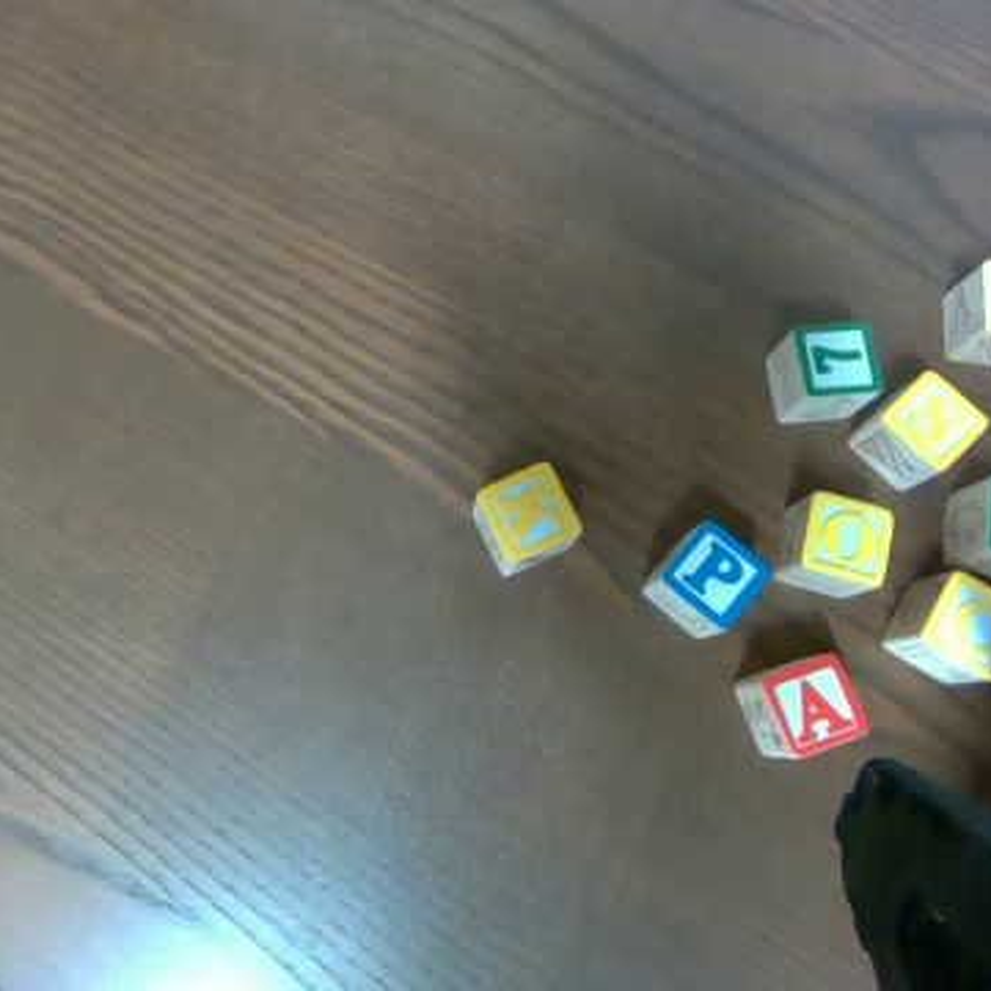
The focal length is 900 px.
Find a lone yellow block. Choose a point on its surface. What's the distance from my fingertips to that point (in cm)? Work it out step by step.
Where the fingertips would meet: at (385, 812), depth ≈ 9.5 cm
Lone yellow block: at (532, 516), depth ≈ 33.0 cm
Forward = object depth - fingertip depth = 33.0 - 9.5 = 23.5 cm
Right of the fingertips ≈ 5.2 cm
Down from the fingertips ≈ -2.6 cm
Distance = √(forward² + right² + down²) = √(23.5² + 5.2² + (-2.6)²) = 24.2 cm
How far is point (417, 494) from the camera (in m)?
0.365
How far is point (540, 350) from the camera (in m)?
0.379
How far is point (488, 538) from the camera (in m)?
0.344
